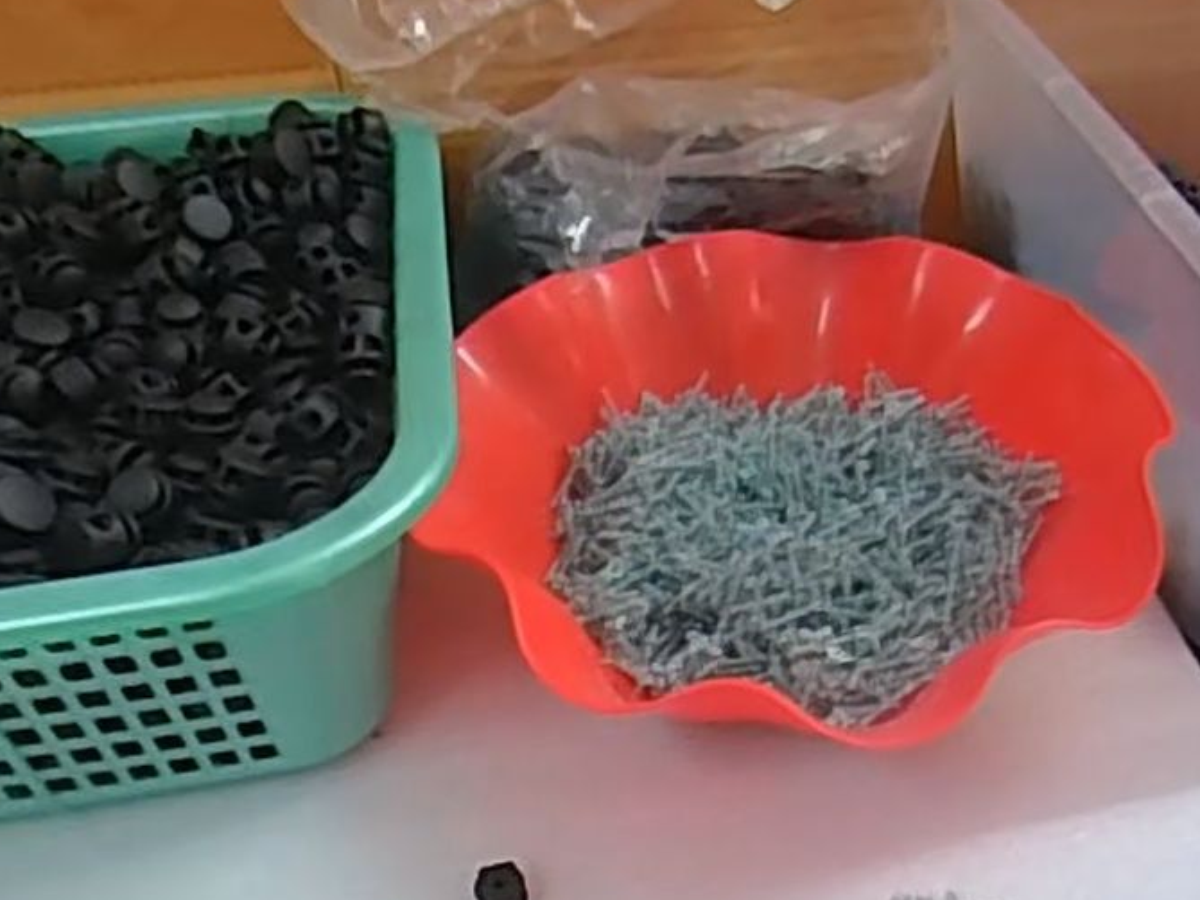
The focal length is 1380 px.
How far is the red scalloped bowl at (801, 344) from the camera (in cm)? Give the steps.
Endpoints: (413, 530), (1161, 526)
Actual size ≈ 23.8 cm
Size in pixels = √((1161 − 413)² + (530 − 526)²) = 748 px
Distance from the camera = focal length × actual size / size in pixels = 1380 × 23.8 / 748 = 43.9 cm
